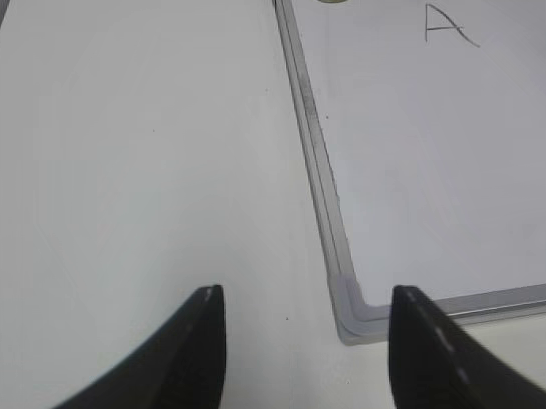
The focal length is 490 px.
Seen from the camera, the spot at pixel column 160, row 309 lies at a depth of 37.3 cm.
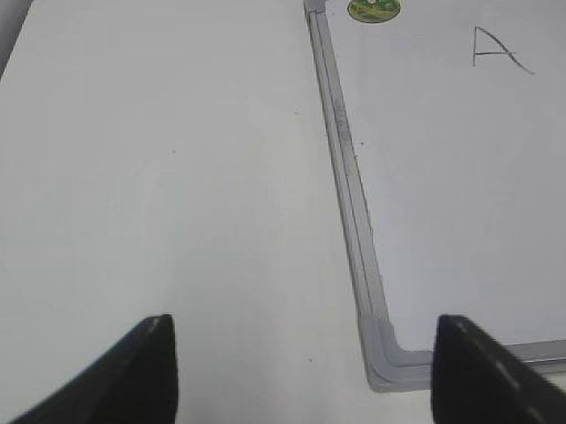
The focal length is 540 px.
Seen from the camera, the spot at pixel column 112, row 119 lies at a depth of 52.1 cm.
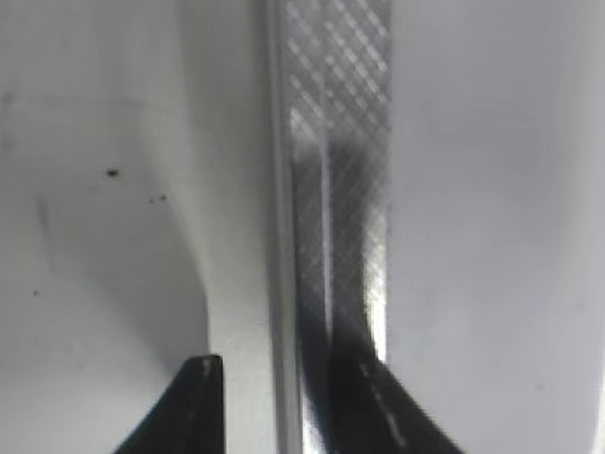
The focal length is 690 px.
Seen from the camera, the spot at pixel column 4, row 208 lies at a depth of 10.2 cm.
